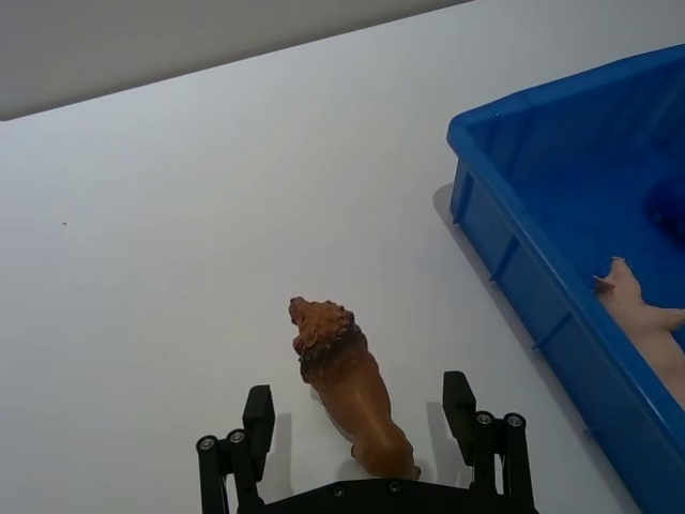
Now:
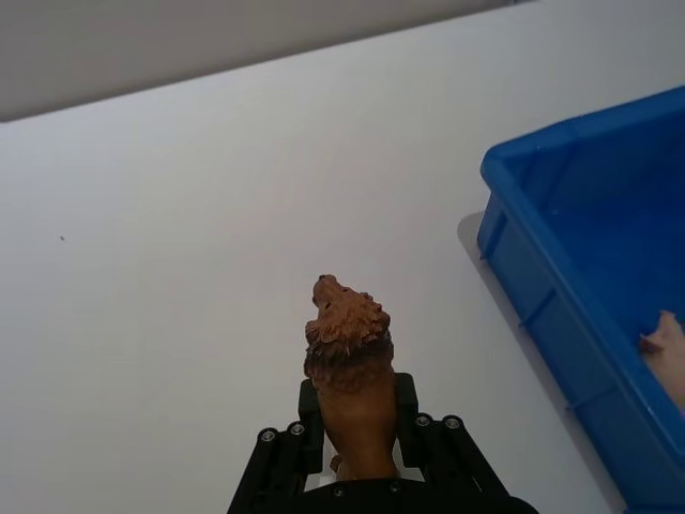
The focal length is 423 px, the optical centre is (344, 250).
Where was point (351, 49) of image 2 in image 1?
[330, 42]
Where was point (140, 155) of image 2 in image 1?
[136, 145]
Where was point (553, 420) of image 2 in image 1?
[523, 360]
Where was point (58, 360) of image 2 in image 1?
[68, 329]
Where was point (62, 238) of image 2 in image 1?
[66, 222]
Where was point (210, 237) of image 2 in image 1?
[204, 215]
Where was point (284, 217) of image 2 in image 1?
[272, 195]
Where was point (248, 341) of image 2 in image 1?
[244, 304]
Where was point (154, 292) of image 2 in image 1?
[155, 266]
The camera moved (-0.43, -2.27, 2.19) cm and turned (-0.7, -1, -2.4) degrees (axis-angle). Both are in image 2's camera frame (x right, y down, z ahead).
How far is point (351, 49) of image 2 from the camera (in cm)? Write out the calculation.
Same point in image 1: (330, 42)
Lens distortion: small
Corrected for the turn = (330, 42) rotated by (0.7, 1, 2.4) degrees = (346, 35)
Parallax in y = 35 - 49 = -14 px
Pixels from centre = 35 - 250 = -215 px
Depth = (focal length * move down - pixels from centre * move ahead) / parallax = (423 * (-2.27) - (-215) * 2.19) / (-14) = (-960.21 - (-470.85)) / (-14) = -489.36 / (-14) = 35.0 cm
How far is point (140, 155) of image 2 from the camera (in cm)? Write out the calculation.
Same point in image 1: (136, 145)
Lens distortion: small
Corrected for the turn = (136, 145) rotated by (0.7, 1, 2.4) degrees = (149, 132)
Parallax in y = 132 - 155 = -23 px
Pixels from centre = 132 - 250 = -118 px
Depth = (focal length * move down - pixels from centre * move ahead) / parallax = (423 * (-2.27) - (-118) * 2.19) / (-23) = (-960.21 - (-258.42)) / (-23) = -701.79 / (-23) = 30.5 cm
